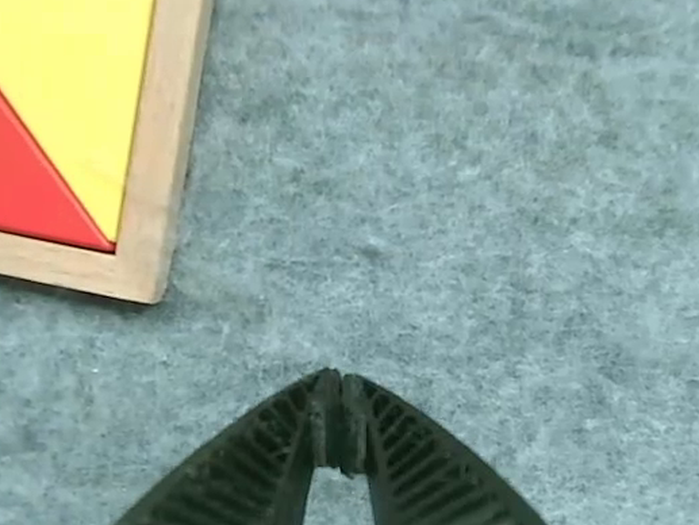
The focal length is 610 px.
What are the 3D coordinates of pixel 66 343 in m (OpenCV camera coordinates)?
(-0.071, 0.020, 0.157)

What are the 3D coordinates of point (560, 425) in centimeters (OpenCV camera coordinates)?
(5.5, 4.2, 15.6)

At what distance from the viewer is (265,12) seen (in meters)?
0.146

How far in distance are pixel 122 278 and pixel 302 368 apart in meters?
0.048

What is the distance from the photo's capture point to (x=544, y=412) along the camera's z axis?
0.155 meters

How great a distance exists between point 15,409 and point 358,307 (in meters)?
0.091

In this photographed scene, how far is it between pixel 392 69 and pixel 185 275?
7.1cm

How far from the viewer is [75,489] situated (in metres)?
0.160

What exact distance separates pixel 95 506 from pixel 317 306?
0.078m

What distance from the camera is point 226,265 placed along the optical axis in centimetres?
15.3

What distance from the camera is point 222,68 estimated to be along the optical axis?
0.486 ft

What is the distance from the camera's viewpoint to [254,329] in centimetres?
15.5

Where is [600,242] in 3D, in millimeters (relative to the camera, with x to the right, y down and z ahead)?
(63, -5, 149)

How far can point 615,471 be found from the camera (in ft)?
0.515

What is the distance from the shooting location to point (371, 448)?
10.5cm

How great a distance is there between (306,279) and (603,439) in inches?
3.45

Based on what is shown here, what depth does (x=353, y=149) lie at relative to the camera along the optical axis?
0.149 metres

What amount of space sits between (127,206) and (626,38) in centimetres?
12.4
